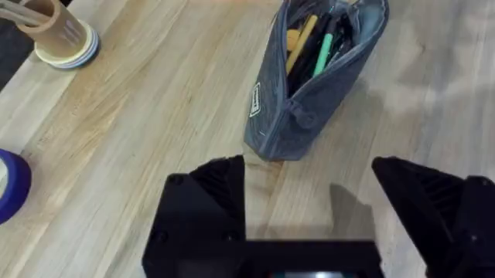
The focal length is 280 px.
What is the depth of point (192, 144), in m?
0.36
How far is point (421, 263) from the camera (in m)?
0.30
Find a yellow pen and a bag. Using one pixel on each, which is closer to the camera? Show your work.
Yellow pen: pixel (302, 38), depth ≈ 35.1 cm
Bag: pixel (309, 101), depth ≈ 28.6 cm
Comparison: 28.6 < 35.1
Answer: bag
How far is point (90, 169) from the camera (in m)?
0.35
